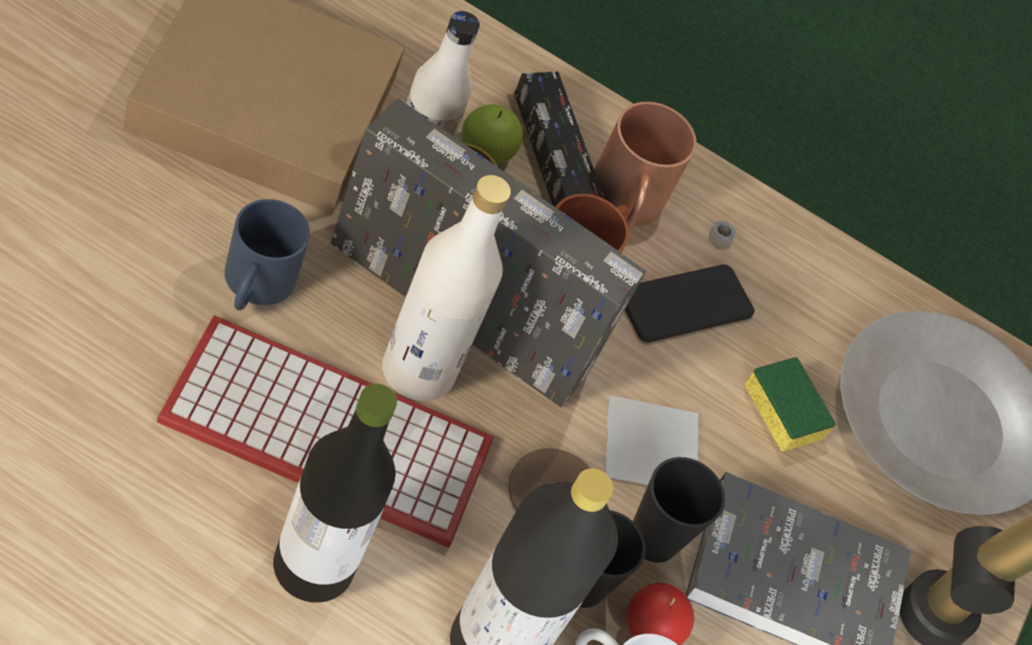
What's the camera depth reading for the bottle at <542, 565> in feet? Roughly is fine. Digits only.
5

Guess how far the plate at <942, 410> is from the lens. Measure in feet. Roughly is fine. Digits only.
6

closer one? the mug at <268, 239> / point <921, 213>
mug at <268, 239>

Estimate depth: point <518, 369>. Measure in feet. Roughly is fine. Digits only.
6

For the tile at <647, 438> and point <975, 303>, whose distance to the camera is larger?
point <975, 303>

Tell me the distance from the camera to point <794, 588>. Measure in feet. Roughly is fine. Digits only.
6

Is it more than 15 feet from the camera to point <222, 124>? (yes/no)
no

How far does point <297, 397> lie from the point of view of this shot in feet? Roughly is fine. Digits only.
6

